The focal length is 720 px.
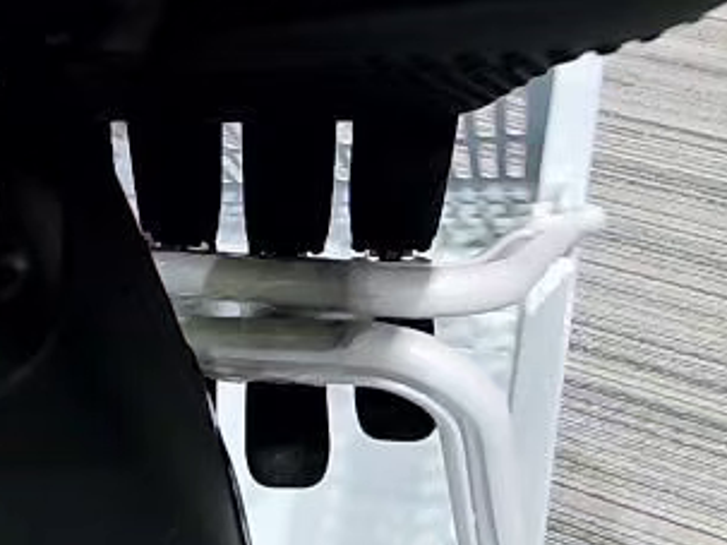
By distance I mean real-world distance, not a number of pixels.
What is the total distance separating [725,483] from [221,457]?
67.3 centimetres

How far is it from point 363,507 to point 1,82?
0.43m

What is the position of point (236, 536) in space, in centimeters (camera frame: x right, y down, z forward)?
(-1.6, 3.3, 8.7)

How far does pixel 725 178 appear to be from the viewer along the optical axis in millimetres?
854

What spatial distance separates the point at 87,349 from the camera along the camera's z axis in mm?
61

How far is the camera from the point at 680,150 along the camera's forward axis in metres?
0.88

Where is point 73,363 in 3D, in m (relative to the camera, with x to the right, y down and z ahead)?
(-0.026, 0.008, 0.060)

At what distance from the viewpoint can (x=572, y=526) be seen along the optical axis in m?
0.62

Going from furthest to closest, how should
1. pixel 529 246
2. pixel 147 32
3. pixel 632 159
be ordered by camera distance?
pixel 632 159 → pixel 529 246 → pixel 147 32

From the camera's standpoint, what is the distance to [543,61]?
7.2 cm

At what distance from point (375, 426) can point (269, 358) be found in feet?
0.16

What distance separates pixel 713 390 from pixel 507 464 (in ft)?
2.13

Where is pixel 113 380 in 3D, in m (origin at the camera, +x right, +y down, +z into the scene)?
(-0.023, 0.010, 0.064)

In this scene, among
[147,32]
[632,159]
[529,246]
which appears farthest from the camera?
[632,159]

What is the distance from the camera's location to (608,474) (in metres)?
0.65

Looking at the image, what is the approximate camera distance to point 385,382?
0.10 meters

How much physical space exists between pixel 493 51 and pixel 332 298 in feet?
0.14

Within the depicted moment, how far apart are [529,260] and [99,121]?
0.07 metres

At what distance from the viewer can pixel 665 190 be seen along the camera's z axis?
2.755 ft

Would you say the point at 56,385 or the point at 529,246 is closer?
the point at 56,385

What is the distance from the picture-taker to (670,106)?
91.1 cm

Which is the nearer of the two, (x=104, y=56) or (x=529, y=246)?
(x=104, y=56)
